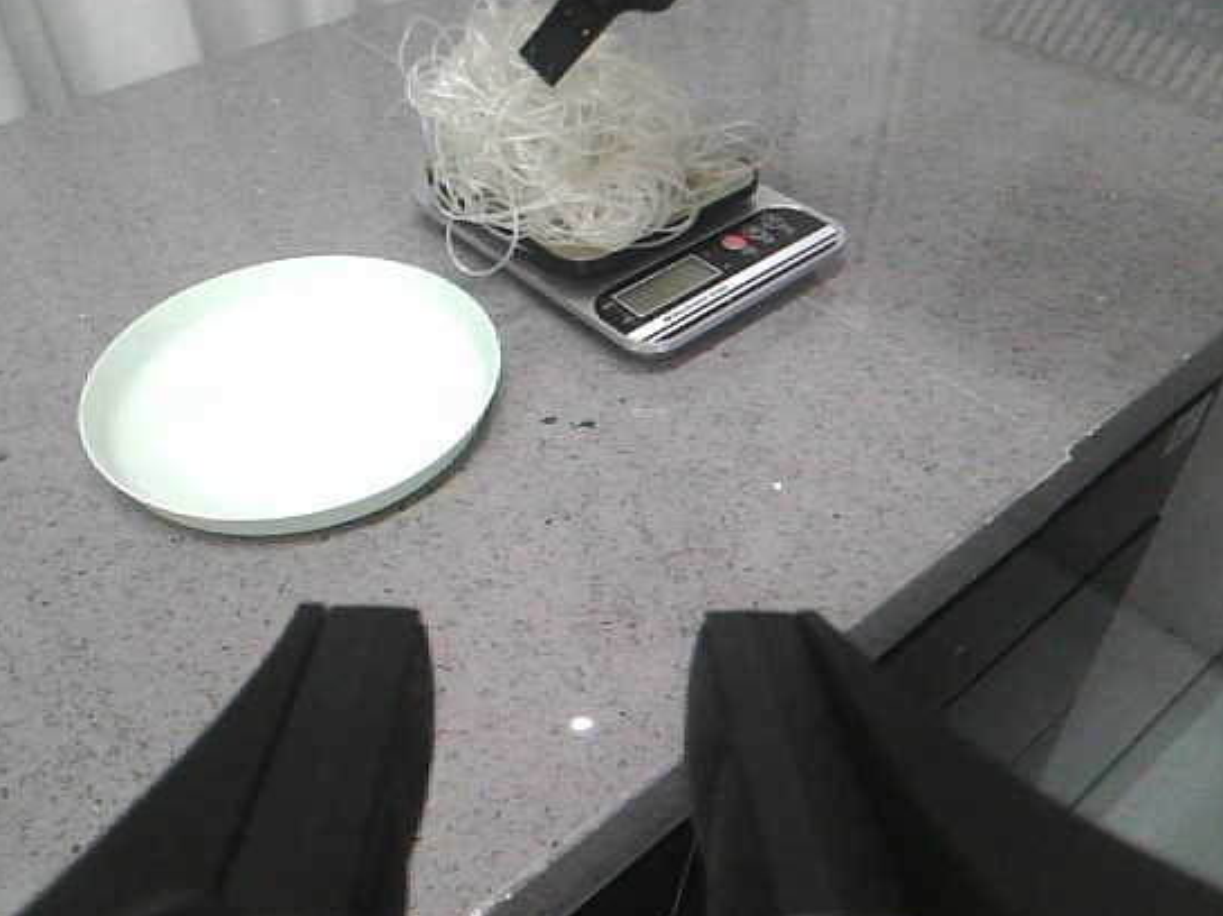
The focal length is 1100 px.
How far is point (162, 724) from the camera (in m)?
0.38
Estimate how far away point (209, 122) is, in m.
0.73
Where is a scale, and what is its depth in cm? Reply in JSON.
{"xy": [656, 297], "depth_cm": 52.0}
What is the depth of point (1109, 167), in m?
0.64
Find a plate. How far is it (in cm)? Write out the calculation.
Location: (290, 396)
Opposite edges: (86, 447), (497, 344)
Apparent span = √((497 - 86)² + (447 - 344)²) = 424 px
Real span ≈ 17.9 cm
Depth = focal length · real span / apparent span = 1100 · 17.9 / 424 = 46.4 cm
